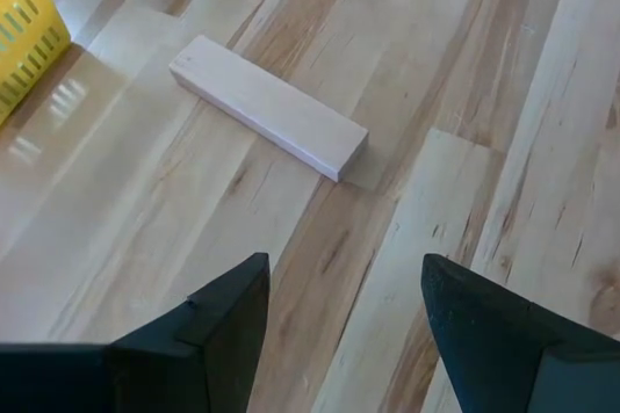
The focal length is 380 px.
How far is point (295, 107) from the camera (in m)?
0.206
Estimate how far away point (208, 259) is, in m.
0.193
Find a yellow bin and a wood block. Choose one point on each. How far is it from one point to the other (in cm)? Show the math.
Yellow bin: at (9, 40), depth: about 20.4 cm
Wood block: at (262, 101), depth: about 20.9 cm
Offset in the image plane: about 14.2 cm
Depth offset = 20.9 - 20.4 = 0.5 cm
Total distance = sqrt(offset in the image plane^2 + depth offset^2) = sqrt(14.2^2 + 0.5^2) = 14.2 cm
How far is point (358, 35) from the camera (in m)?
0.237
